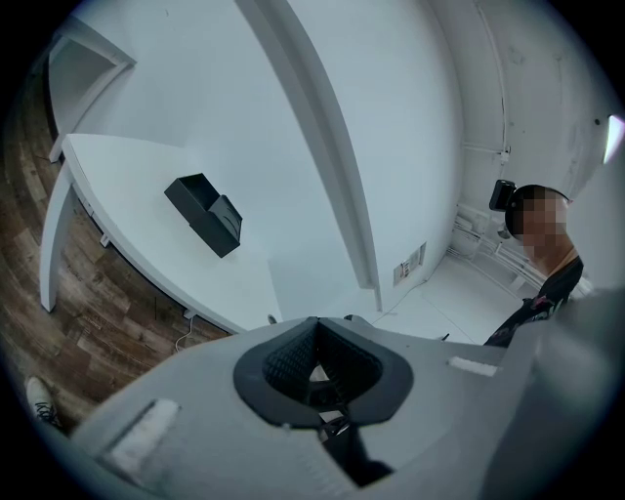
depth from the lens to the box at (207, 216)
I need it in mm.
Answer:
Around 345 millimetres.
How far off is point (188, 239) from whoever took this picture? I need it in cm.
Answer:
Around 30.6 centimetres.
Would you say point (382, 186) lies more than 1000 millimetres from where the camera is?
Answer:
Nope.
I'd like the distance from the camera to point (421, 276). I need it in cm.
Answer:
Around 186.0 centimetres.
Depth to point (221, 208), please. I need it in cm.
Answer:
Around 44.0 centimetres.
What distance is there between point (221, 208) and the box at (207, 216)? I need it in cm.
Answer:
Around 10.9 centimetres.
